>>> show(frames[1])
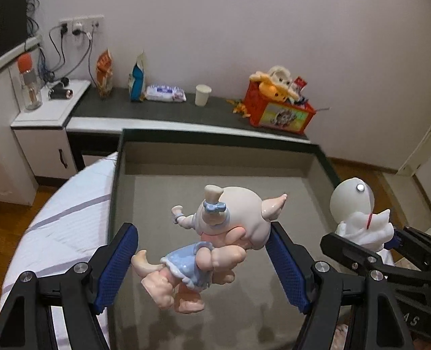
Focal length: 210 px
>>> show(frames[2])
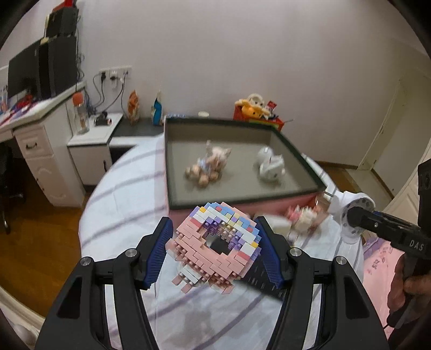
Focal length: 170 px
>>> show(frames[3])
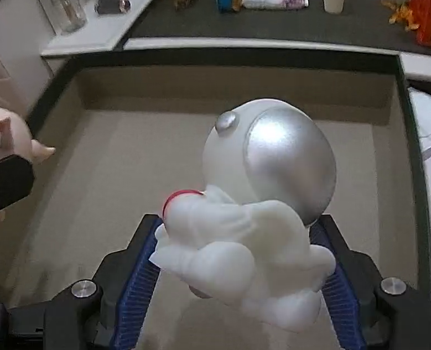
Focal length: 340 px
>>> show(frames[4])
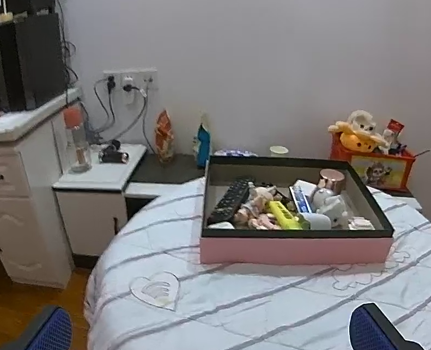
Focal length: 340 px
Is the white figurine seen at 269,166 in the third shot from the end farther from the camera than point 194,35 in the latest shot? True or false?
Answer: False
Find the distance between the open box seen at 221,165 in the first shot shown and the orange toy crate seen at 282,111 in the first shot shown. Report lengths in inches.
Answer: 30.9 inches
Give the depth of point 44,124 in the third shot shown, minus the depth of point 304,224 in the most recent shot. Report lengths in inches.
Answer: -8.0 inches
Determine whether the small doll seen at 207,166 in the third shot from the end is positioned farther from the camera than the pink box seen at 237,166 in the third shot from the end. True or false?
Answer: False
